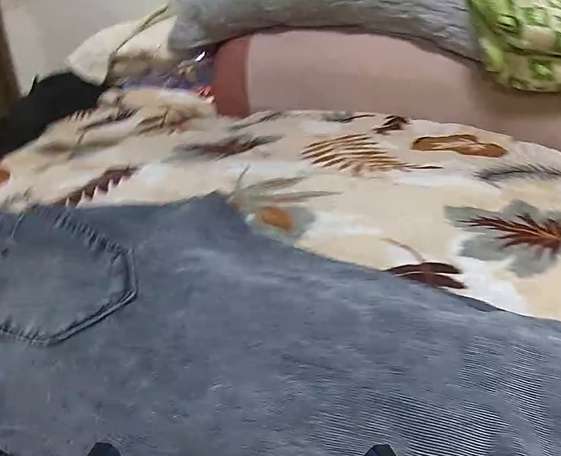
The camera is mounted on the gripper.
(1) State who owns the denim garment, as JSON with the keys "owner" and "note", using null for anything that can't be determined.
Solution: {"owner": null, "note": "The photo doesn't show who owns the garment."}
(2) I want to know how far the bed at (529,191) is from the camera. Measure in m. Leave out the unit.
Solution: 0.405
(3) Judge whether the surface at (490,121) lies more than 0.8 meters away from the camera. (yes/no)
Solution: no
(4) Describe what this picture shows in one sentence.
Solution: A grayish-blue denim garment lies spread out on a cream cover with a leaf pattern, with a pink padded shape, a gray cushion-like item and a green patterned fabric behind it.
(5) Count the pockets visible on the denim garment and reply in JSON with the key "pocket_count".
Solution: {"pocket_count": 1}
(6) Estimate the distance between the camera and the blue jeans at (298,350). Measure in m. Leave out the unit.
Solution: 0.185
